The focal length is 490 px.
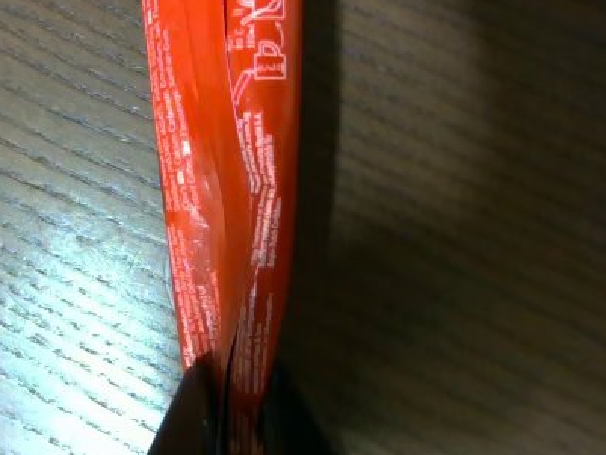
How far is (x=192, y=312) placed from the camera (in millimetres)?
88

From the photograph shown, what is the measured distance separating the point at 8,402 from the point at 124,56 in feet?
0.250

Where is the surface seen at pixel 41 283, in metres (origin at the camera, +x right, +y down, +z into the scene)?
(-0.053, 0.011, 0.093)

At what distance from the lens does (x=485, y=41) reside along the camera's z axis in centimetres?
9.1

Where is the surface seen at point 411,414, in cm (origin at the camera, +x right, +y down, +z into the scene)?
(2.1, 3.7, 10.1)

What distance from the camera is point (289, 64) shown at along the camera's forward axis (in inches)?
3.22

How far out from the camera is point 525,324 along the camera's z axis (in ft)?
0.325

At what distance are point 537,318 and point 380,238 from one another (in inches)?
1.30

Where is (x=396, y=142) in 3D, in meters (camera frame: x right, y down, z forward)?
(0.017, -0.015, 0.092)

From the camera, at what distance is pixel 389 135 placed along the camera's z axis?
9.2cm

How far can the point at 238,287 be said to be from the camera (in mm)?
84

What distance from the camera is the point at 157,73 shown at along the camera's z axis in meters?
0.084

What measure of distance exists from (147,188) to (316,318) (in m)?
0.041

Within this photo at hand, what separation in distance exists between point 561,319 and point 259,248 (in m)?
0.059

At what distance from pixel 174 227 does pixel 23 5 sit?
0.051m

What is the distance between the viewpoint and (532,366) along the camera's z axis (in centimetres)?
10.0

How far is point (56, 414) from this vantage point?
0.097 meters
